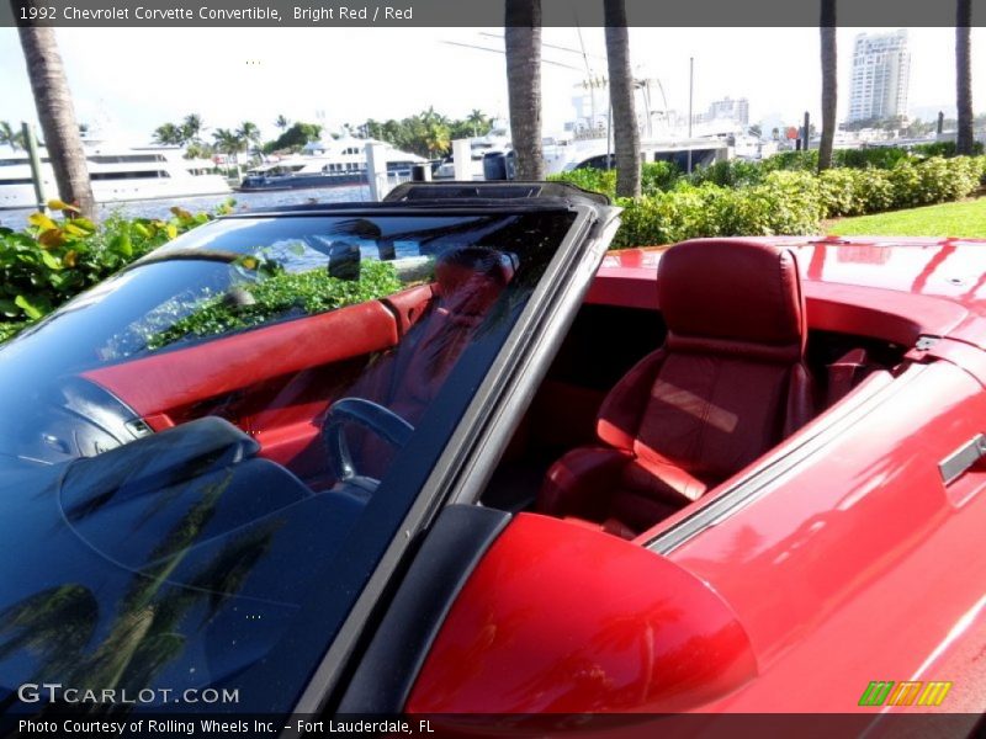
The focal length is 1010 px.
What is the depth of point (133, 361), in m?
2.517
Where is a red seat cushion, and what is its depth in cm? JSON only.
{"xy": [696, 389], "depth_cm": 306.1}
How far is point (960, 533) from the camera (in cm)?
231.5
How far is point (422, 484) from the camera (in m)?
1.889
